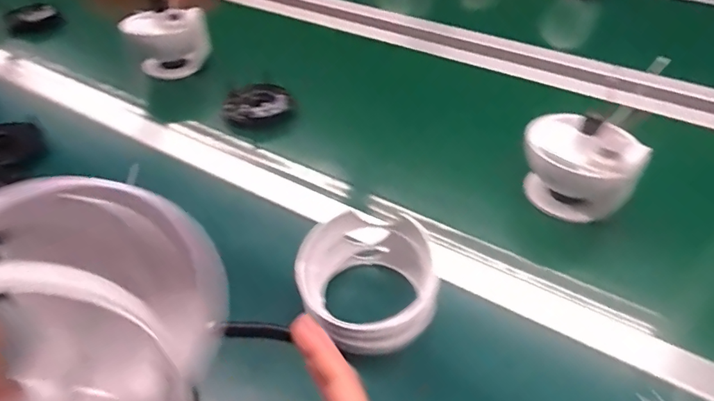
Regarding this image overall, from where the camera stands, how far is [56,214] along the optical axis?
24.3 centimetres

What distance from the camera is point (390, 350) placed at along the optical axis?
0.422m

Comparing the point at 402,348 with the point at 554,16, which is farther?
the point at 554,16

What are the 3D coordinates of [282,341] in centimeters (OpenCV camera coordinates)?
(-6.7, 12.7, 45.1)

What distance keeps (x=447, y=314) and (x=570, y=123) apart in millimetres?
266

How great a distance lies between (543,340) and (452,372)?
93 millimetres

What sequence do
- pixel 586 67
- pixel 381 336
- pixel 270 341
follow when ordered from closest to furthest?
pixel 381 336
pixel 270 341
pixel 586 67

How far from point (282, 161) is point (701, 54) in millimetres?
889

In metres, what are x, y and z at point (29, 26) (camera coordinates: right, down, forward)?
(-0.586, -0.311, 0.891)

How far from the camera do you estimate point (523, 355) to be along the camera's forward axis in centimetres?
43.2

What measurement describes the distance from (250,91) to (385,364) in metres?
0.473

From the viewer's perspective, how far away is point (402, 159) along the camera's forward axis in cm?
97.3

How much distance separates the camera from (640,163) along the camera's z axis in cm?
50.9

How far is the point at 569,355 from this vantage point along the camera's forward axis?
43.8 cm

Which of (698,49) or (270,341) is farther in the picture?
(698,49)

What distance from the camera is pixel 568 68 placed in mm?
874

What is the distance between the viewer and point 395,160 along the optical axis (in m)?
0.971

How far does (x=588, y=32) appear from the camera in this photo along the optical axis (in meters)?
1.111

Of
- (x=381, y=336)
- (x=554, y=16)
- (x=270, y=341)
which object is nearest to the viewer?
(x=381, y=336)

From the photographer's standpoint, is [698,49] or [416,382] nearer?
[416,382]

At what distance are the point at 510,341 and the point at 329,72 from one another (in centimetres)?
64.6

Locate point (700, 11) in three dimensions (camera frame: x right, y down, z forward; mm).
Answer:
(674, -370, 978)

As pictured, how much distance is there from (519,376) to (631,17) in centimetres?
91.9
